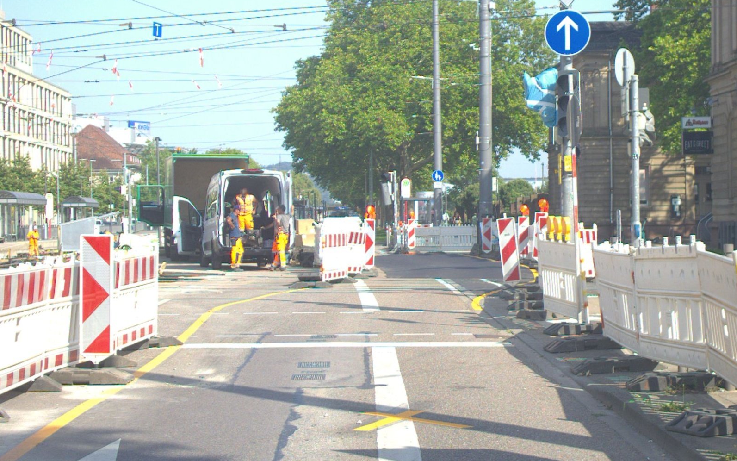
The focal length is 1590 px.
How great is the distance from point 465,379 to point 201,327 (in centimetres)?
649

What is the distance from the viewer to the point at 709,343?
12.5 metres

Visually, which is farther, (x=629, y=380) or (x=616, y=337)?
(x=616, y=337)

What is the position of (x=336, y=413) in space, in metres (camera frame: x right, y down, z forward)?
(-0.23, 1.31, 11.44)

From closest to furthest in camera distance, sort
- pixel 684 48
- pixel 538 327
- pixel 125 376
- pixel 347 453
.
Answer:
pixel 347 453
pixel 125 376
pixel 538 327
pixel 684 48

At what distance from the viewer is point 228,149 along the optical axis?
174 feet

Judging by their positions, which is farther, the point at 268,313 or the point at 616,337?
the point at 268,313

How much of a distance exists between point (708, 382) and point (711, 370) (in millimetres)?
615

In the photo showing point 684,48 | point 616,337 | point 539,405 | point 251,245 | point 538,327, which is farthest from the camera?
point 684,48

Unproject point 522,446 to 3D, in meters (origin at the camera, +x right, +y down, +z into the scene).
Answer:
(0.97, 1.35, 9.98)

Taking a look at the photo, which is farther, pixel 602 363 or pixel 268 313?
pixel 268 313

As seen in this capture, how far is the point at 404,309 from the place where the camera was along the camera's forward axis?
22639mm

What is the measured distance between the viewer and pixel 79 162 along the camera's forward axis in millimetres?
13732

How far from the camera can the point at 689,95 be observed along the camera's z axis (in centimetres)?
7191

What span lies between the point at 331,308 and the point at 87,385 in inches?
373

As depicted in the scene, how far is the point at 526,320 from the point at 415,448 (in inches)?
407

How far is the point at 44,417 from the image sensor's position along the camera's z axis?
11.3m

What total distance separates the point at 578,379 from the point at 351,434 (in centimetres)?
384

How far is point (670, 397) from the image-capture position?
1155 centimetres

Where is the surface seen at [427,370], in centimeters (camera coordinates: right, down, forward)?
(54, 128, 1446)

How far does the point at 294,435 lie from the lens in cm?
1041

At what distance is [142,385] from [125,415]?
212cm

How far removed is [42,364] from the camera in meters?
13.4
